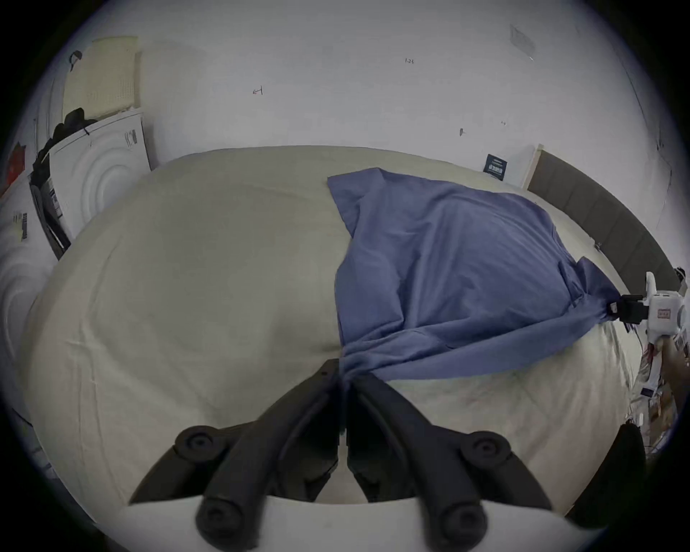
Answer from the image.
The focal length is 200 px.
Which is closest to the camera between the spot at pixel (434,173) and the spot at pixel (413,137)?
The spot at pixel (434,173).
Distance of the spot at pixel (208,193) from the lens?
336 mm.
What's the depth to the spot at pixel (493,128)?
710 mm.
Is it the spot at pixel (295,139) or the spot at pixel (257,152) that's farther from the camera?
The spot at pixel (295,139).
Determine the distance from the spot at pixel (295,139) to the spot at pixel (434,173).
617 mm.
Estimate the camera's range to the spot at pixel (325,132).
754 mm.
